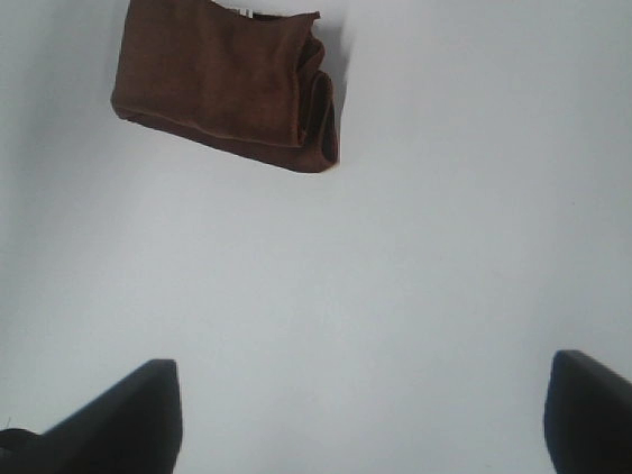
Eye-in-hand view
- In the wrist cam view, is the brown rectangle near (226, 84) up or down from where the gripper points, and by how much (mm)? Format: JSON Use signs: + is up.
- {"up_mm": 39}
- Tool tip moves 140 millimetres along its heading. Still short of the brown rectangle near (226, 84) afterwards? Format: JSON
- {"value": true}
- How far is the brown rectangle near (226, 84) displaced sideways from the gripper fingers (mm)? Format: JSON Count right as positive.
- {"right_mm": -89}
